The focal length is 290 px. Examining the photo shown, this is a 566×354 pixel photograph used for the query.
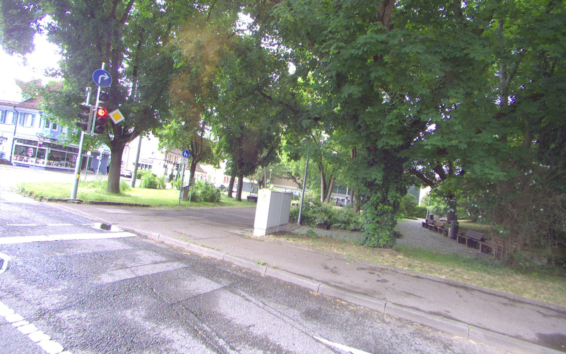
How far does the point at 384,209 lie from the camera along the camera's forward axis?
841cm

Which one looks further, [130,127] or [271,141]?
[271,141]

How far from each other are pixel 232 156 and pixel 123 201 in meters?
19.8

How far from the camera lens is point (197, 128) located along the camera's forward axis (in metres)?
12.9

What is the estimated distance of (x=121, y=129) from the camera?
15.6 meters

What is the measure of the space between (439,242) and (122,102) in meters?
17.2

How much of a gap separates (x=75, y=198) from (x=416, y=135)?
38.7 ft

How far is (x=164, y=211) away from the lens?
12.5 m

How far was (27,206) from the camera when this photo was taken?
28.6 ft

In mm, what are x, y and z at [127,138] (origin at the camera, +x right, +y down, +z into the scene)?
(-8583, -2437, 15941)

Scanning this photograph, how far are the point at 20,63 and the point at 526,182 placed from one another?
20.1m

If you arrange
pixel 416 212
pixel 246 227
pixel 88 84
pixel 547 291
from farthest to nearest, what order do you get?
pixel 416 212 > pixel 88 84 > pixel 246 227 > pixel 547 291

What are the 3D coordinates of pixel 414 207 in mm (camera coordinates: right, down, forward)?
(19632, 3320, 43910)

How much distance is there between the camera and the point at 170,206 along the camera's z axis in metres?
14.8

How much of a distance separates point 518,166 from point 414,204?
37.0m

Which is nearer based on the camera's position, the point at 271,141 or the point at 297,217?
the point at 297,217

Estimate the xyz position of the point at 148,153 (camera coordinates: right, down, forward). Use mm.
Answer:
(-27314, -6053, 58516)

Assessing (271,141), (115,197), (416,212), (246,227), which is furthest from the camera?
(416,212)

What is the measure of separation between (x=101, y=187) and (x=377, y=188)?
59.8ft

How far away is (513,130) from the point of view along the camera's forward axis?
262 inches

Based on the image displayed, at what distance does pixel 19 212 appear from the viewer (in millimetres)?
7529

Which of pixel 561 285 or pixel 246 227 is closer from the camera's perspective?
pixel 561 285

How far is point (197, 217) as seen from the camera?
474 inches
